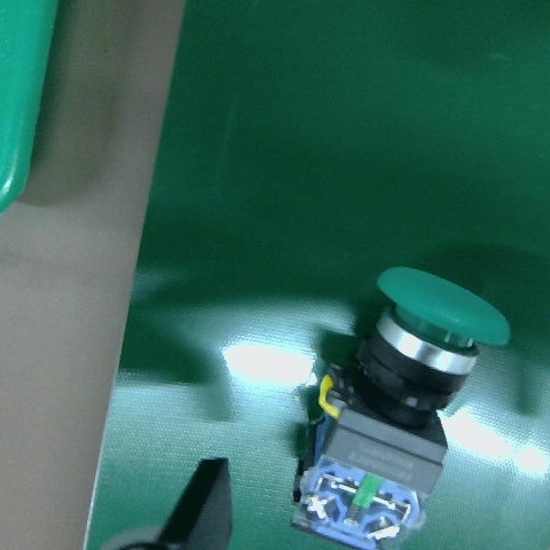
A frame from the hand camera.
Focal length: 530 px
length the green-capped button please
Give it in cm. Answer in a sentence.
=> A ruler laid along the green-capped button would read about 3.7 centimetres.
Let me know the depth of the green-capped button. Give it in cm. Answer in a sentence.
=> The scene depth at the green-capped button is 13.4 centimetres.
